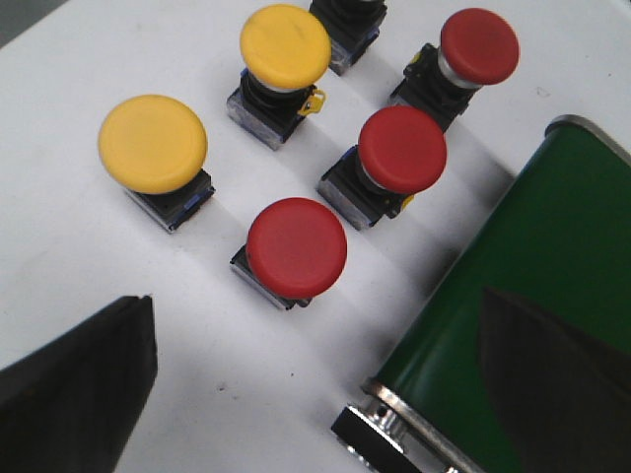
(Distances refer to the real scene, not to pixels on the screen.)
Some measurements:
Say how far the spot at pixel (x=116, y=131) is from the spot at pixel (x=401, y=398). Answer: approximately 0.143 m
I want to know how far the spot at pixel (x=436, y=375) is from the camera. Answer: approximately 0.184 m
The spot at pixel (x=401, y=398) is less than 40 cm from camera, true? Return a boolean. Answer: true
